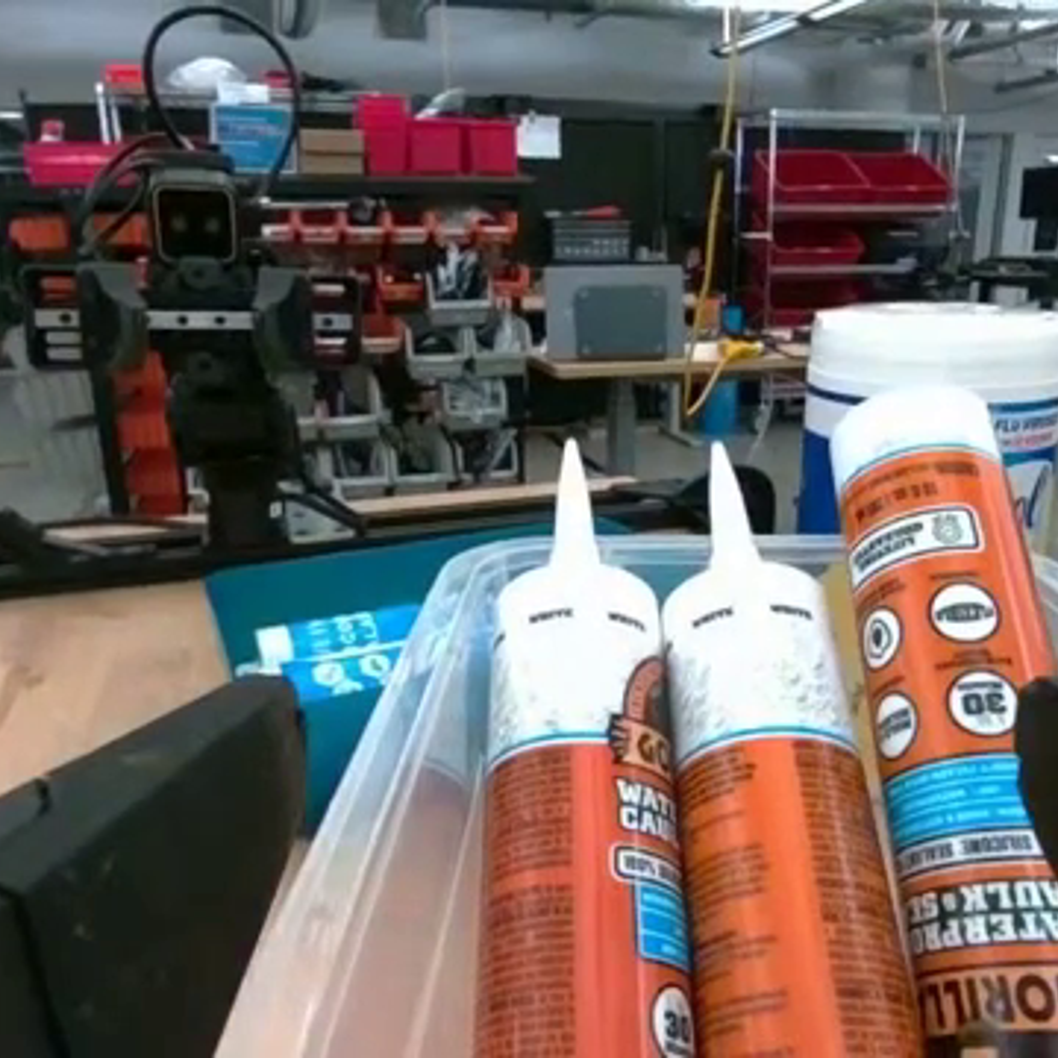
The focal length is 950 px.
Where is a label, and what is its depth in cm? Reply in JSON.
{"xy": [586, 994], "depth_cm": 19.4}
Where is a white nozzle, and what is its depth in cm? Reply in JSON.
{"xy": [574, 530], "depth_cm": 28.0}
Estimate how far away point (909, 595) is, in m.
0.240
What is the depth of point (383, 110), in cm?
210.7
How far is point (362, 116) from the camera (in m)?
2.102
